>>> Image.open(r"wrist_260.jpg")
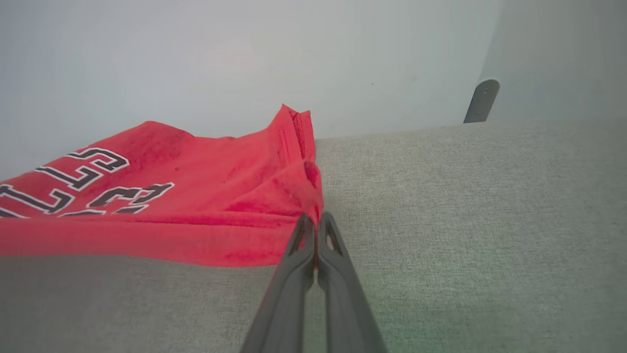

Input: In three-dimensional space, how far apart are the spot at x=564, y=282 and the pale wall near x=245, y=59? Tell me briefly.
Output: I'd say 16.9 in.
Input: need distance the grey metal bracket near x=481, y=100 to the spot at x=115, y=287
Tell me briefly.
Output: 23.0 in
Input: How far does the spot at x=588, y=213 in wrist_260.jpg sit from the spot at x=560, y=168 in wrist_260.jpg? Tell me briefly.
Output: Estimated: 1.8 in.
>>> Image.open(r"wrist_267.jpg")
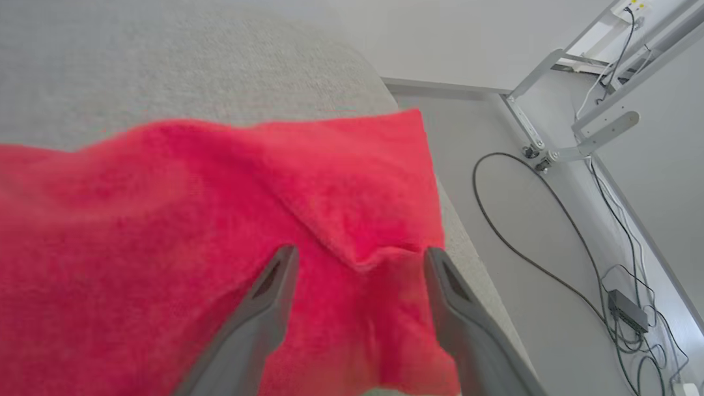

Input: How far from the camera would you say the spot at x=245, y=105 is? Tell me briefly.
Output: Somewhere near 8.3 in.
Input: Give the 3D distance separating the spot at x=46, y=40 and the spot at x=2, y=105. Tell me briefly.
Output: Somewhere around 2.3 in.
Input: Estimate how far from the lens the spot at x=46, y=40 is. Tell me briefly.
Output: It's 7.1 in away.
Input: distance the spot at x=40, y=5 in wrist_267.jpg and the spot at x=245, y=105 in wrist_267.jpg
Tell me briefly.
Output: The distance is about 5.7 in.
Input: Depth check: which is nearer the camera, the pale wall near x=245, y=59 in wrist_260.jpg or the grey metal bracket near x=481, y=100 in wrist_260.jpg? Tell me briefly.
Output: Going with the pale wall.
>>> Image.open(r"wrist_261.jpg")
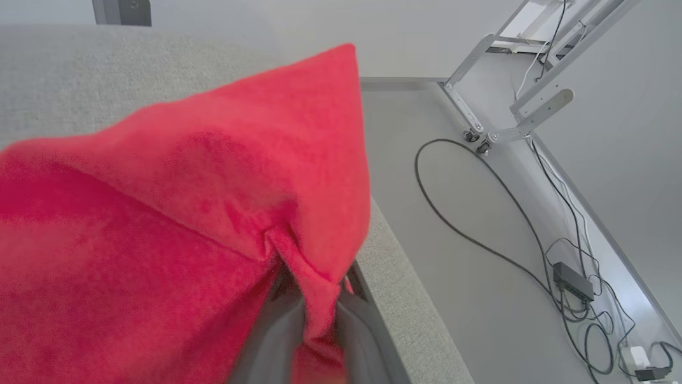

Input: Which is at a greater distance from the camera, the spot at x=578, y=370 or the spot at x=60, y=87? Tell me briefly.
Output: Farther: the spot at x=578, y=370
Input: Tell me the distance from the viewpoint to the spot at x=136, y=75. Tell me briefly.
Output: It's about 9.8 in away.
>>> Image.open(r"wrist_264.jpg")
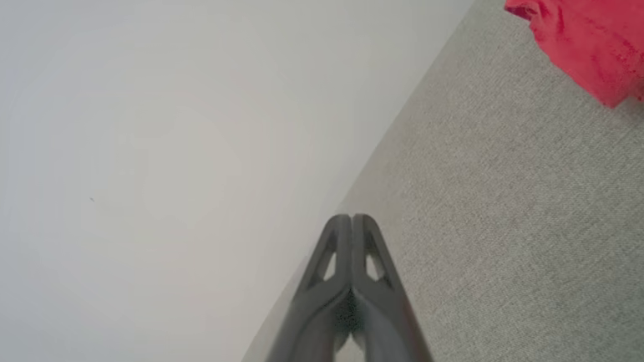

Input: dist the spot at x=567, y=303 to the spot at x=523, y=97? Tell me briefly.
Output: Looks like 4.8 in.
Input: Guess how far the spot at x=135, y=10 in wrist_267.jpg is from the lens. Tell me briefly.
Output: Maybe 9.0 in.
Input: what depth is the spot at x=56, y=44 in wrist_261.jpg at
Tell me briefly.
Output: Somewhere near 9.3 in.
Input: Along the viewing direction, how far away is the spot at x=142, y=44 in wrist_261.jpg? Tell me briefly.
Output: It's 11.0 in away.
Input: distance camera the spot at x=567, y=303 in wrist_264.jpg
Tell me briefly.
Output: Somewhere near 6.7 in.
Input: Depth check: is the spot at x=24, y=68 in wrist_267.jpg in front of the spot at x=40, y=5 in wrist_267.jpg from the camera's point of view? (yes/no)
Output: yes
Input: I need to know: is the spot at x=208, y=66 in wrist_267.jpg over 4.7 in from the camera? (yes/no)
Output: yes
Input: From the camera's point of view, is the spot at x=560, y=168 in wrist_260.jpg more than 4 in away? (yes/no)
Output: yes
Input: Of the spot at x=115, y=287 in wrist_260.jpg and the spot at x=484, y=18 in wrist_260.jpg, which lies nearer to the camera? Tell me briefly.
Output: The spot at x=115, y=287 in wrist_260.jpg is closer to the camera.
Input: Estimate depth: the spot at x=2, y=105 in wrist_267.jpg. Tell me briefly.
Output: Roughly 5.8 in from the viewpoint.
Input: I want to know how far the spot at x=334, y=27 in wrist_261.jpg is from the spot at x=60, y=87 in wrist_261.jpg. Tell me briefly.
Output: I get 19.7 in.
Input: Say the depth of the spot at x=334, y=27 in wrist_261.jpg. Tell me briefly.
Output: Roughly 23.9 in from the viewpoint.
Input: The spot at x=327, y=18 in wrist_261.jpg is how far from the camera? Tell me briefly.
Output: Maybe 22.8 in.
